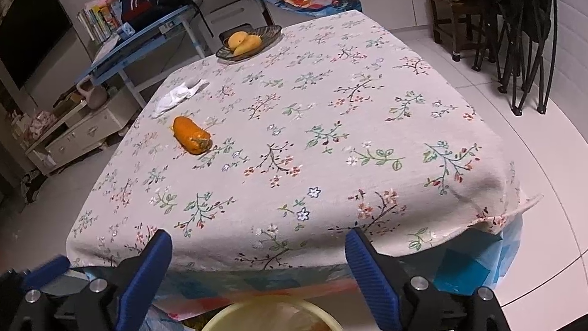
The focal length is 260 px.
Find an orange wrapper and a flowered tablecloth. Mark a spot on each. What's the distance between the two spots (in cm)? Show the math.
Orange wrapper: at (191, 135), depth ≈ 28.7 cm
Flowered tablecloth: at (321, 137), depth ≈ 22.0 cm
Offset across the image ≈ 13.3 cm
Depth offset = 28.7 - 22.0 = 6.7 cm
Distance = √(offset across the image² + depth offset²) = √(13.3² + 6.7²) = 14.9 cm
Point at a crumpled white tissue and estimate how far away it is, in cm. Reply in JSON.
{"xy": [176, 96], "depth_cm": 43.2}
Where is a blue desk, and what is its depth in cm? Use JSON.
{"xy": [143, 33], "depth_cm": 99.2}
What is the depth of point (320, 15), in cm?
107.2
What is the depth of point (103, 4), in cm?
118.8
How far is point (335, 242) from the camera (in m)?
0.18
